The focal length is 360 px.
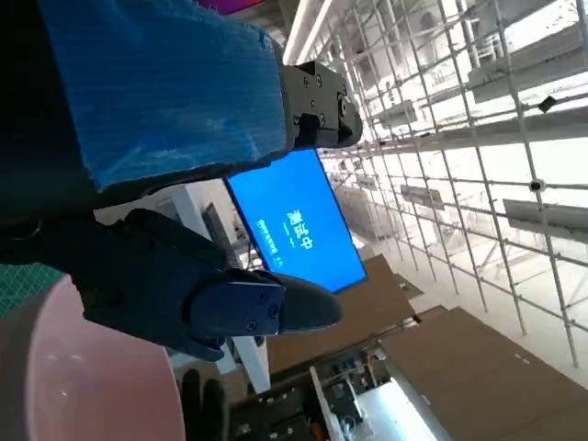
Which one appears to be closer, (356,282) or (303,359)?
(356,282)

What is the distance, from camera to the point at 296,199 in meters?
1.344

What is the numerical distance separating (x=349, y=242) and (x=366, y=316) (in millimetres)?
2686

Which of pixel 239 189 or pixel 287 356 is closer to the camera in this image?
pixel 239 189

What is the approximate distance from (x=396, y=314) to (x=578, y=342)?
1.521m

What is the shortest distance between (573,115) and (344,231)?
6.436ft

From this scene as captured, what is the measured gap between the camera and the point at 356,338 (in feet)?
12.118

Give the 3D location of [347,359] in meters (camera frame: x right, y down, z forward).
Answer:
(0.551, 1.373, 3.607)

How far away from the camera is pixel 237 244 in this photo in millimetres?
1471

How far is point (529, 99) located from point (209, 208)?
2.634 meters

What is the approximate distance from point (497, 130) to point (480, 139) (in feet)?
0.702

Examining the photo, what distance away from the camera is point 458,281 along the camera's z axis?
14.005 feet

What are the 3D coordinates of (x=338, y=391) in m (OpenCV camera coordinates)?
(0.396, 1.463, 3.106)

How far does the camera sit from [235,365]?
1214mm

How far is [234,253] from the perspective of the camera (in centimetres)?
142.3

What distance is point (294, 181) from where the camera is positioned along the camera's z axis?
1.335 m

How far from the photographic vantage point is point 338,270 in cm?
140.2

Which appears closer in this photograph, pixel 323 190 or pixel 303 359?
pixel 323 190

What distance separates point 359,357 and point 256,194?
9.250 feet

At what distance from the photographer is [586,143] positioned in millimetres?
2456

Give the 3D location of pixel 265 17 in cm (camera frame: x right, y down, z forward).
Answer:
(-39.5, -301.3, 525.9)
